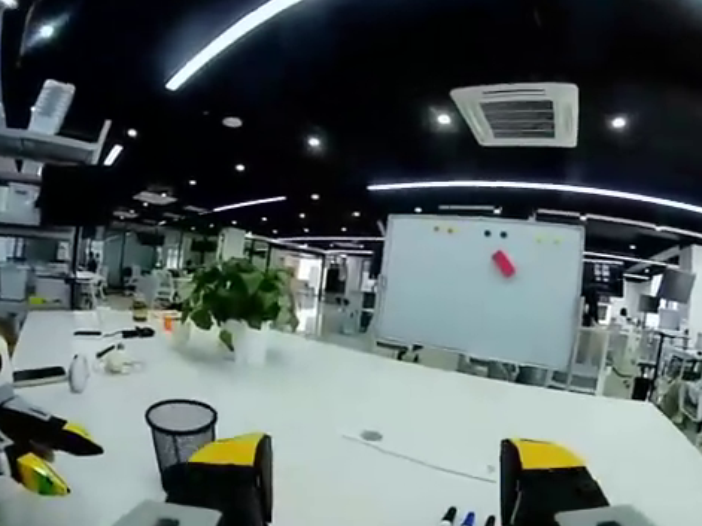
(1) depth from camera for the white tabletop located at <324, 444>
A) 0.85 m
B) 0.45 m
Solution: B
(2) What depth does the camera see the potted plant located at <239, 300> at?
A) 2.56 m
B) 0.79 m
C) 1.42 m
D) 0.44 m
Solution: B
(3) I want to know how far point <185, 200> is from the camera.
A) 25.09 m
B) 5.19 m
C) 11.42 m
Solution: B
